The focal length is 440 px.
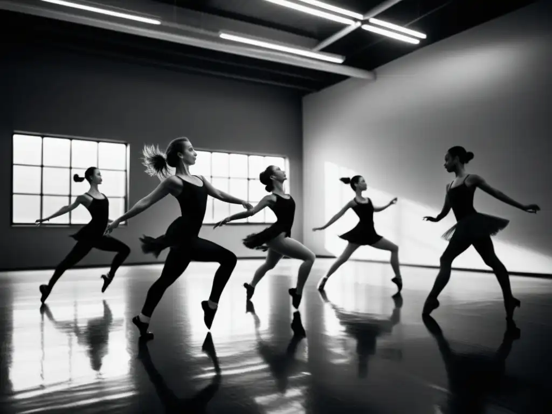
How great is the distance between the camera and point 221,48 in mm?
8438

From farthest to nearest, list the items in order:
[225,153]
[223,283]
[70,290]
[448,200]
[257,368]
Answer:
[225,153]
[70,290]
[448,200]
[223,283]
[257,368]

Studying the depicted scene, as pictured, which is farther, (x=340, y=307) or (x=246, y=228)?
(x=246, y=228)

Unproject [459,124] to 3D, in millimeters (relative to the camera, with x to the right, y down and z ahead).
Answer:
(3498, -1577, 8375)

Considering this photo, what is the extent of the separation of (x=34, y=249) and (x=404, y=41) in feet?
27.7

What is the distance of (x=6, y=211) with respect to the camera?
27.9 ft

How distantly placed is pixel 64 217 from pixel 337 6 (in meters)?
6.85

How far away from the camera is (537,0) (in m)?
7.23

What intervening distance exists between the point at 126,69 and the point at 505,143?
7910 mm

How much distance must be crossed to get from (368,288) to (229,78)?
7.49 metres

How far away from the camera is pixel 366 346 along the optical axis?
261 centimetres

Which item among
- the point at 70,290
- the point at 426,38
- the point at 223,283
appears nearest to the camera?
the point at 223,283

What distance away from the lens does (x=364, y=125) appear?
10.6m

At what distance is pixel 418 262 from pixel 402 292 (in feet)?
14.0

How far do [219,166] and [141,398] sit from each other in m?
9.51

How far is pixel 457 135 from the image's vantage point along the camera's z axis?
840 centimetres

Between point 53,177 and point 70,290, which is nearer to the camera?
point 70,290

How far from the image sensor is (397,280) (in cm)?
510

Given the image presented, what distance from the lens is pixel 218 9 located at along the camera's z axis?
807cm

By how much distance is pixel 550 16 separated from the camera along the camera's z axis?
7070 millimetres

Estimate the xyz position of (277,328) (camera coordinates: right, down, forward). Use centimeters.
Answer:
(1, 87, 318)

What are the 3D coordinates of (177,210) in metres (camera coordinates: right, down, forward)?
(-2.33, 0.08, 10.35)

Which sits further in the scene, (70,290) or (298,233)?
(298,233)
